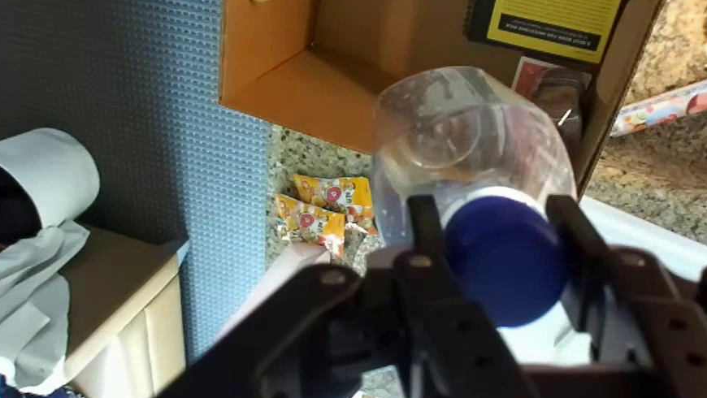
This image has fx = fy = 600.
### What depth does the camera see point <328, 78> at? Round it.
Its depth is about 0.76 meters.

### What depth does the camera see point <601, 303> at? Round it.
Its depth is about 0.13 meters.

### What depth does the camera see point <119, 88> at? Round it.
Its depth is about 2.08 meters.

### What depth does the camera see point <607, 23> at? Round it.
Its depth is about 0.67 meters.

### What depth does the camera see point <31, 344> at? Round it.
Its depth is about 1.87 meters.

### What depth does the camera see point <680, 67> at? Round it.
Its depth is about 0.71 meters.

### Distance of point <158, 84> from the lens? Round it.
Maybe 2.02 meters.

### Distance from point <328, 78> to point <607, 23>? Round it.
Estimated: 0.34 meters.

